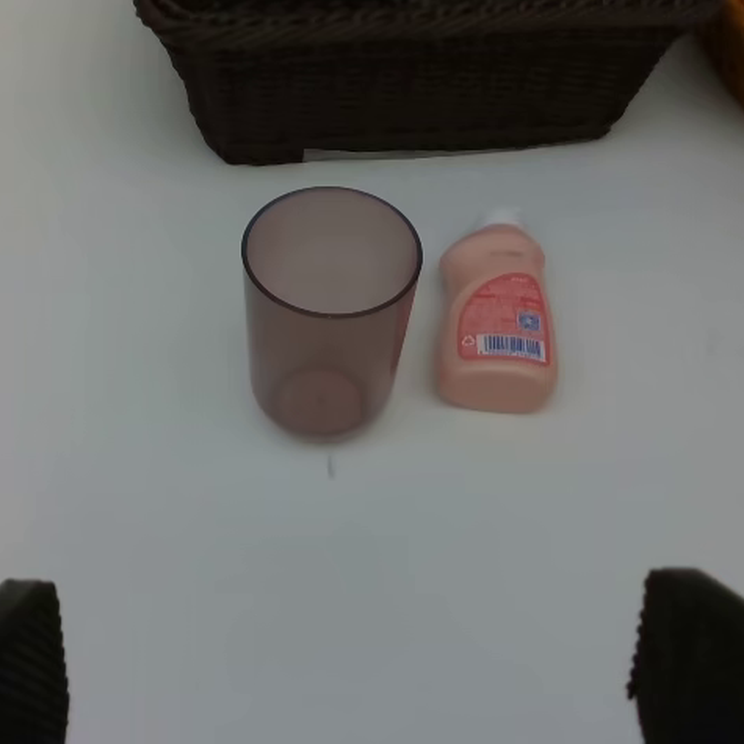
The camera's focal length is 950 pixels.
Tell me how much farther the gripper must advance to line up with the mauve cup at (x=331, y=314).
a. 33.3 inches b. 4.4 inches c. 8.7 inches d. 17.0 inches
c
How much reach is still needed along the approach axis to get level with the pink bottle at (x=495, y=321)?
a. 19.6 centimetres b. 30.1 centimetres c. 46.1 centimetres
b
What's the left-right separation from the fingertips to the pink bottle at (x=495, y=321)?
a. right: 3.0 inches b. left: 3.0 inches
a
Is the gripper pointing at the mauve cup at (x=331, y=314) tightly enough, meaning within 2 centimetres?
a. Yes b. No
b
